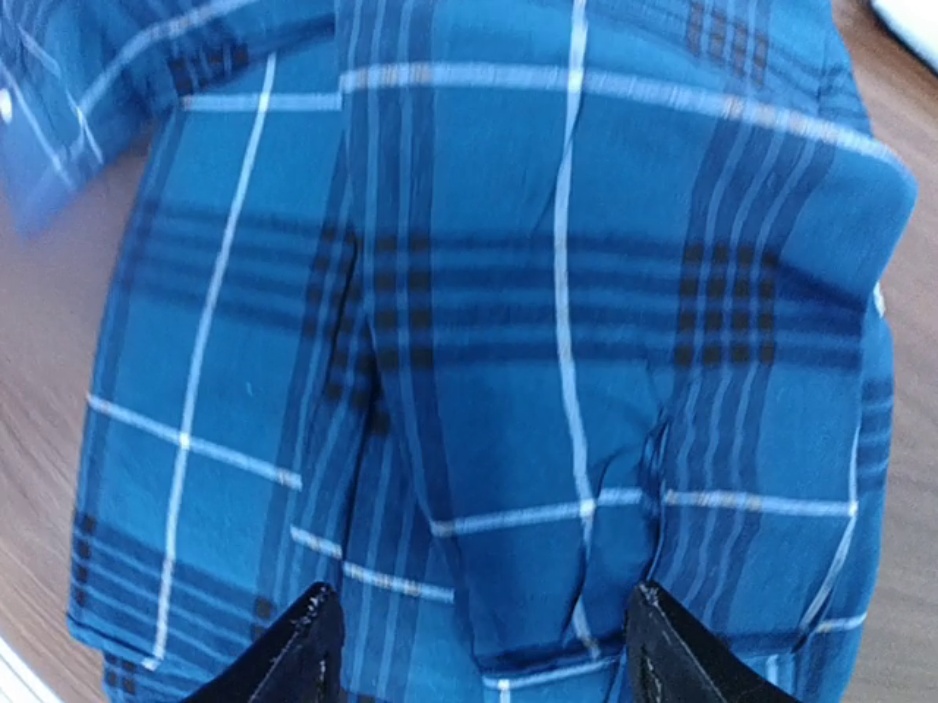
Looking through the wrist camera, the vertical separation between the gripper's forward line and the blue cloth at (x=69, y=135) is 11 centimetres up.
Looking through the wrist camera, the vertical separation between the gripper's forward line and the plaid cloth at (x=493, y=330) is 4 centimetres up.
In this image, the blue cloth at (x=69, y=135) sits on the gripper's left.
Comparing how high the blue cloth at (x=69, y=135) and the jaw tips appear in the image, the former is higher.
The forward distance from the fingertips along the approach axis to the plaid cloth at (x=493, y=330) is 6 centimetres.
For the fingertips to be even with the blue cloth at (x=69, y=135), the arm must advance 11 centimetres.
